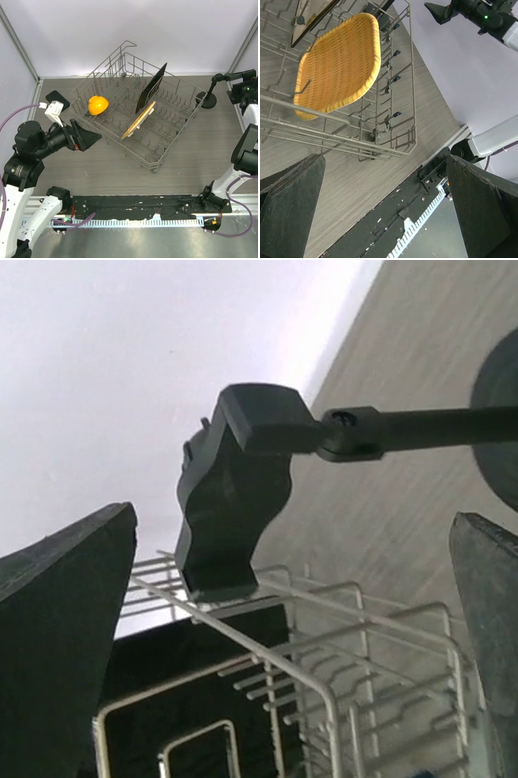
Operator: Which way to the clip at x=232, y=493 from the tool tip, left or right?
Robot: left
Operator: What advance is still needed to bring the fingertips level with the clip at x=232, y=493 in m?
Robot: 0.021
